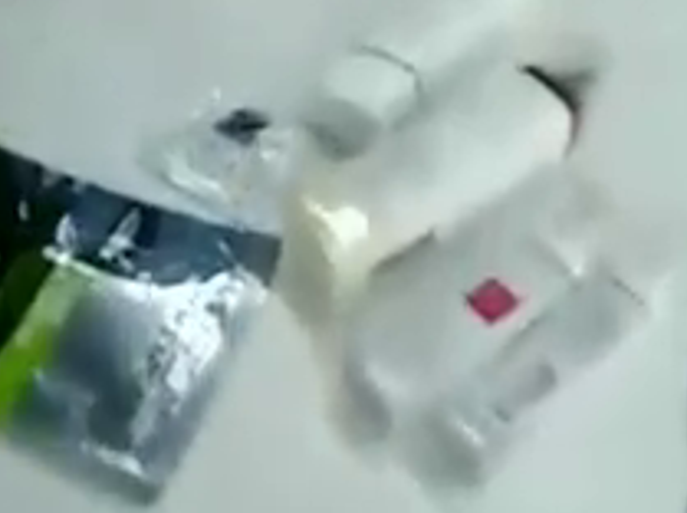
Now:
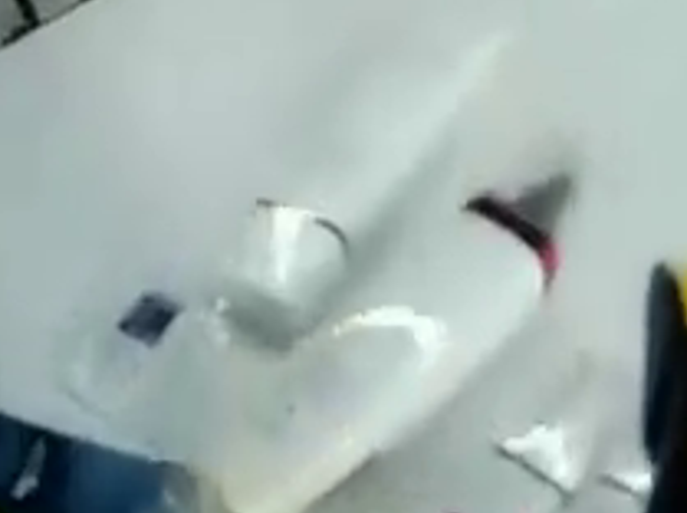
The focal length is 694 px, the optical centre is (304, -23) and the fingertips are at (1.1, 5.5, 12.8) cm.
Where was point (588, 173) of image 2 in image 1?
[611, 81]
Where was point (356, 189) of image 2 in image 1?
[428, 53]
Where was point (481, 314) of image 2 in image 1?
[526, 143]
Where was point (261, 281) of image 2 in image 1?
[354, 99]
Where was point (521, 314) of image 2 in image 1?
[551, 154]
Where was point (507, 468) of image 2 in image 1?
[536, 255]
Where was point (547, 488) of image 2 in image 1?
[565, 275]
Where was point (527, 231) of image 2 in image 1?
[563, 95]
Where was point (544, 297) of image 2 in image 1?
[568, 154]
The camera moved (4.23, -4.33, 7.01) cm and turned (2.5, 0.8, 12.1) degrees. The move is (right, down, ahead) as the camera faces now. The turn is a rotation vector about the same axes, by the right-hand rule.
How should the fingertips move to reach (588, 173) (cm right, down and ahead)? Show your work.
Same point in image 1: (611, 81)
Lens distortion: too large to triangulate
Depth by eye ≈ 25.5 cm
Right of the camera ≈ 11.4 cm
Down from the camera ≈ 7.9 cm
Offset = (right, down, depth) − fingertips = (11.4, 7.9, 25.5) − (1.1, 5.5, 12.8) = (10.3, 2.4, 12.7) cm
Would closing now pinch that exact spot? no
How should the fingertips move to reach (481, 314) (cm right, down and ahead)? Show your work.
Same point in image 1: (526, 143)
Lens distortion: too large to triangulate
Depth by eye ≈ 18.3 cm
Right of the camera ≈ 5.2 cm
Down from the camera ≈ 10.0 cm
Offset = (right, down, depth) − fingertips = (5.2, 10.0, 18.3) − (1.1, 5.5, 12.8) = (4.1, 4.5, 5.5) cm
Would closing now pinch that exact spot? no
